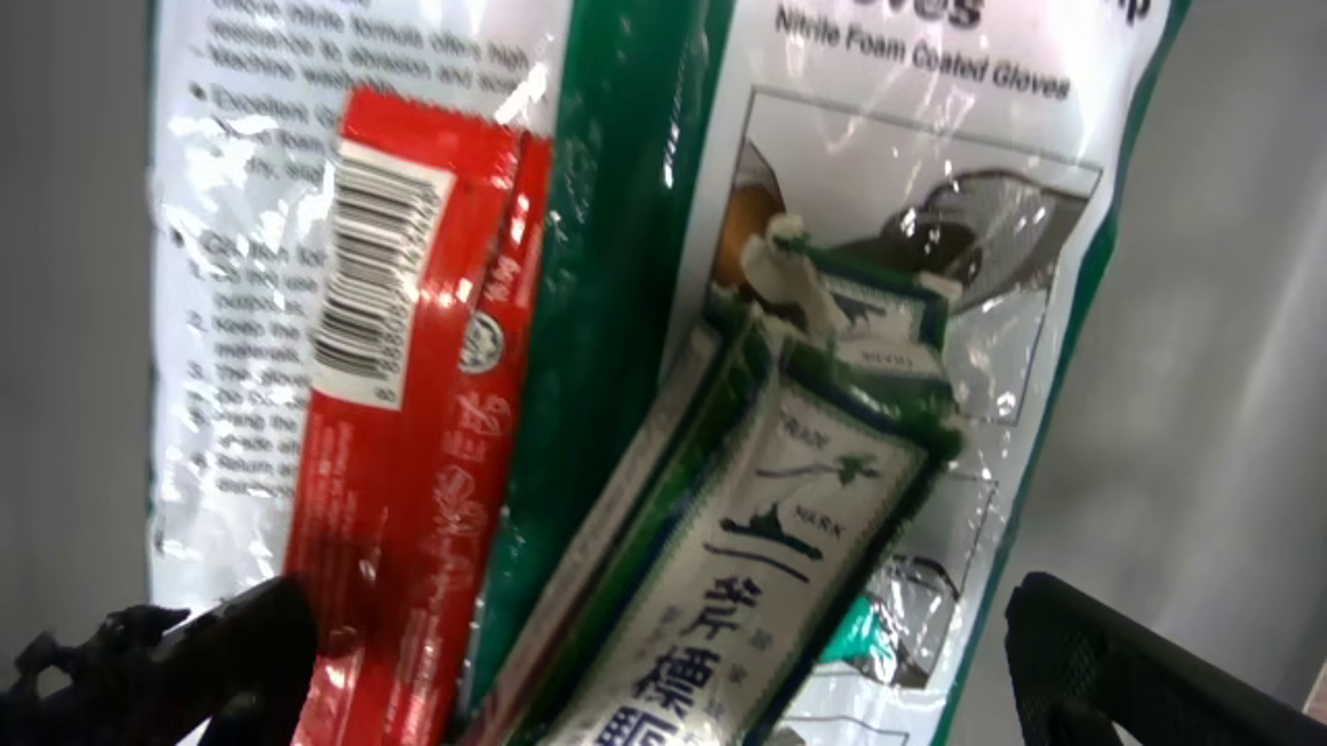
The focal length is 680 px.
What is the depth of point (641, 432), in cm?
9.2
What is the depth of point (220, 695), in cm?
7.1
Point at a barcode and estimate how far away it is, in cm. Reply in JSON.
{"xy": [388, 199], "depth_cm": 8.6}
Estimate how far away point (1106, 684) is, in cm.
7.6
